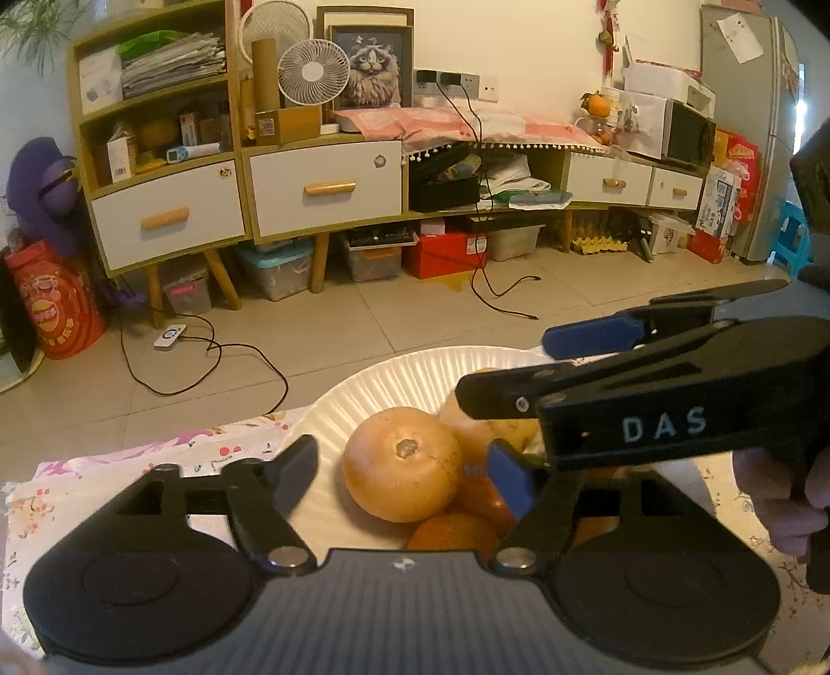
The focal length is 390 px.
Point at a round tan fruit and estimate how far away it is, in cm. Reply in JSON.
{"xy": [402, 470], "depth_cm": 14.6}
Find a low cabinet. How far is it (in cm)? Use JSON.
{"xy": [322, 187], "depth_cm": 83.1}
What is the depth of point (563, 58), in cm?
104.6
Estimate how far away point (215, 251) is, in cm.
85.6
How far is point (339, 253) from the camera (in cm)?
107.2
